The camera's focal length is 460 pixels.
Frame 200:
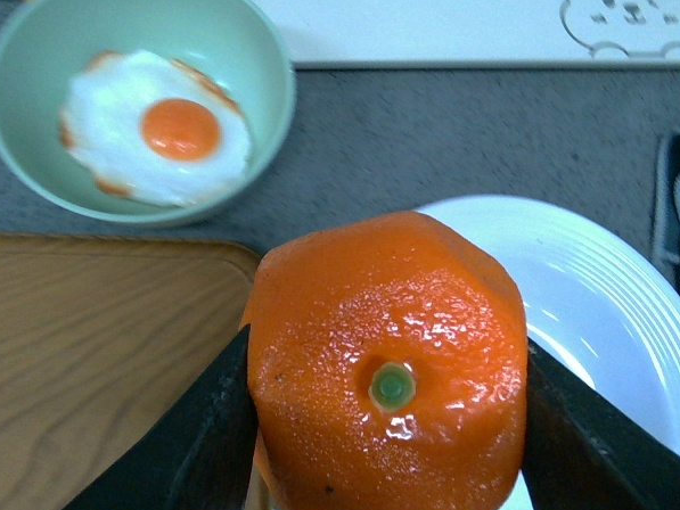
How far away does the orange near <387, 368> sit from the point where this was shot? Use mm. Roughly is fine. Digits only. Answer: 80
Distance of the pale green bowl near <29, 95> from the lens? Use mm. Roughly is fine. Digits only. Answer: 213
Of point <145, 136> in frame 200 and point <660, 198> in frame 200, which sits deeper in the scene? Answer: point <660, 198> in frame 200
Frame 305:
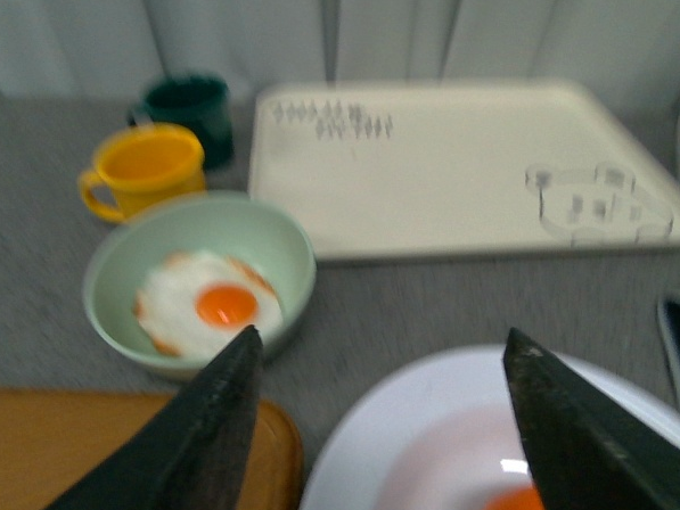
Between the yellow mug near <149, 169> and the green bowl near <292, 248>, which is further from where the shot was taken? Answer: yellow mug
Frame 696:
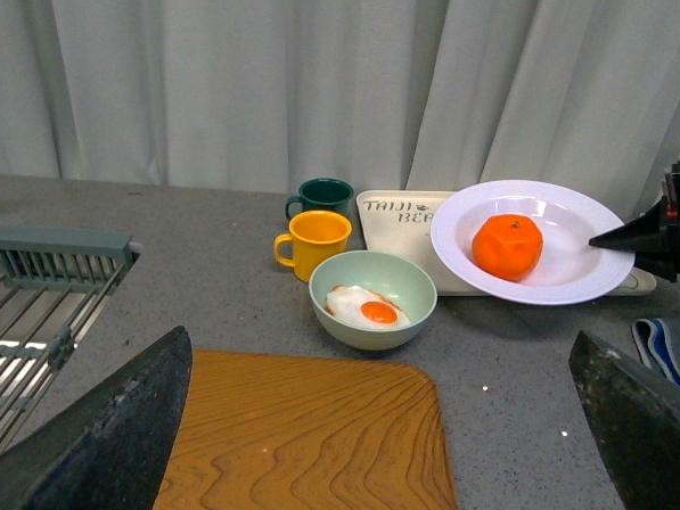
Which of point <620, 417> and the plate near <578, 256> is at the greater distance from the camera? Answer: plate near <578, 256>
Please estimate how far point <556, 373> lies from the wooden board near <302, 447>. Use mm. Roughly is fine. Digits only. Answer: 278
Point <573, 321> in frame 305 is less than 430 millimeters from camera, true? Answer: Yes
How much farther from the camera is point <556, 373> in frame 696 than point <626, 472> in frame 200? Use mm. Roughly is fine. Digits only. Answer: 409
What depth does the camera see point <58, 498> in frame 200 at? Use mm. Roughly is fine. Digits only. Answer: 194
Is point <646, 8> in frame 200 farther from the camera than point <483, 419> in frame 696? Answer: No
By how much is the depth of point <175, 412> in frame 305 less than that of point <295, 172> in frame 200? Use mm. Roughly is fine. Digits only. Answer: 193
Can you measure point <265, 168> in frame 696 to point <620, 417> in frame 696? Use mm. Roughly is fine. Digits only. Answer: 719
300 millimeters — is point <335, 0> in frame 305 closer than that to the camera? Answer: No
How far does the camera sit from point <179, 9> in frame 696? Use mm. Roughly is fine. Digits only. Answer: 632
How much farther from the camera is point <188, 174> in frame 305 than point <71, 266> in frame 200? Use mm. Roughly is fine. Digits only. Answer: 115
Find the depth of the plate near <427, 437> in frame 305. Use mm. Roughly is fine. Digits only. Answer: 240
